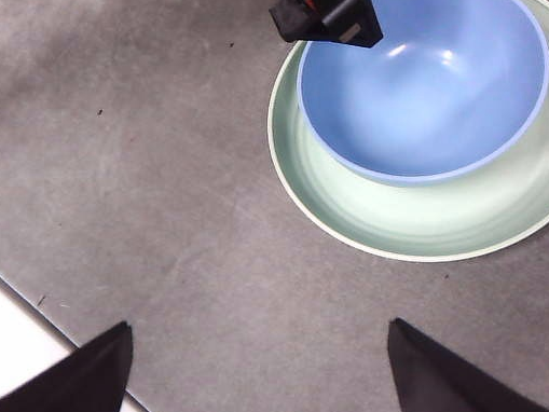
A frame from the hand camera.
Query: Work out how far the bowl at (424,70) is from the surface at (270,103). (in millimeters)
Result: 110
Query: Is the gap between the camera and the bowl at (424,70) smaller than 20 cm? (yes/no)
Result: No
